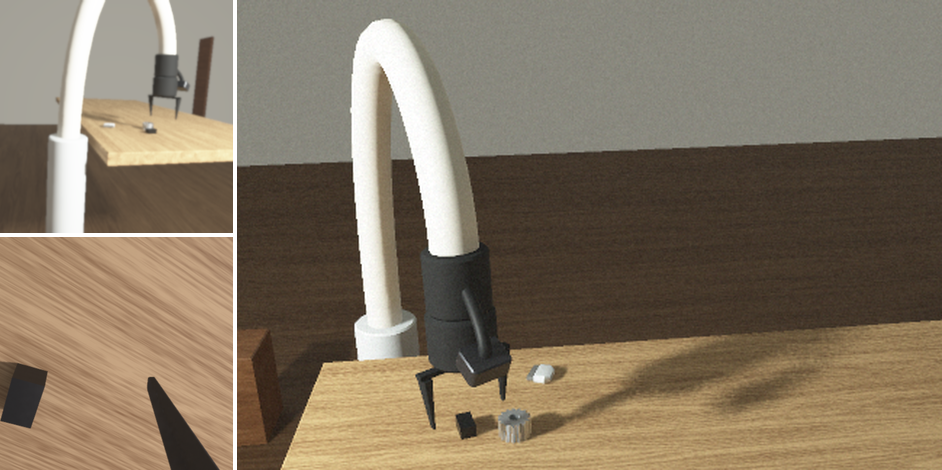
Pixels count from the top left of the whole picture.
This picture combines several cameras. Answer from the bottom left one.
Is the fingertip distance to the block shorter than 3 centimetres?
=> No
